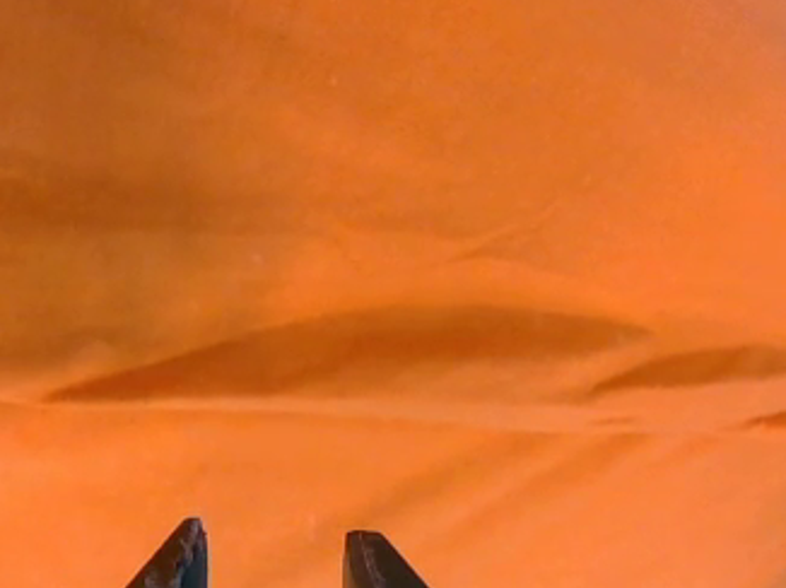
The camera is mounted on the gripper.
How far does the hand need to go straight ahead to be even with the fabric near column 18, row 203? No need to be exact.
4 cm.

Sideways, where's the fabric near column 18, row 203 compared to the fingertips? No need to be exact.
Left 4 cm.

